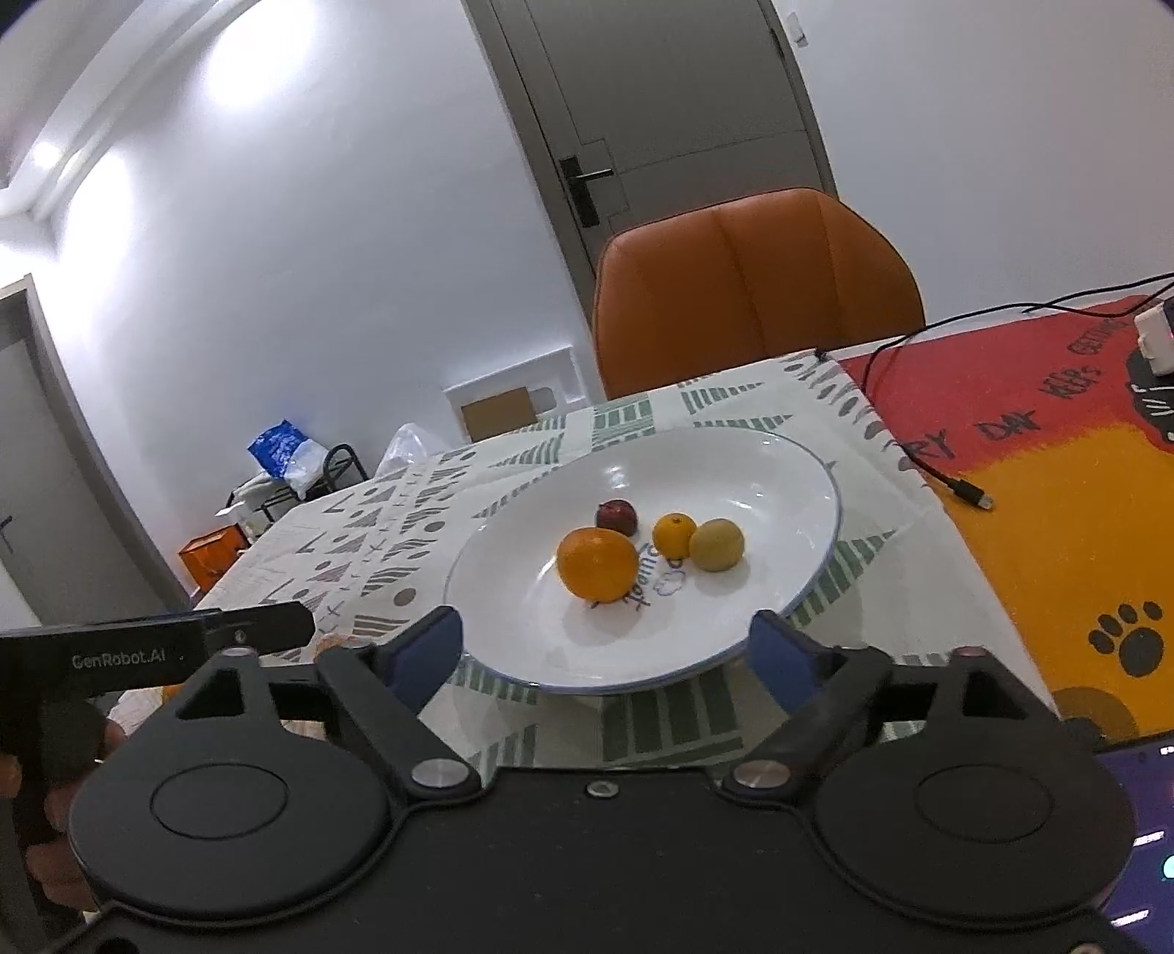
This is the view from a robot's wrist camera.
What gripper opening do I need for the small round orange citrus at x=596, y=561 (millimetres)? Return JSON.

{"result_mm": 42}

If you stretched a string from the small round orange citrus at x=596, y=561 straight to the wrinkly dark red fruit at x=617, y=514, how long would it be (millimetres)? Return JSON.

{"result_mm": 60}

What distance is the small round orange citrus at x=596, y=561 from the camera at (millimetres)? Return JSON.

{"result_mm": 272}

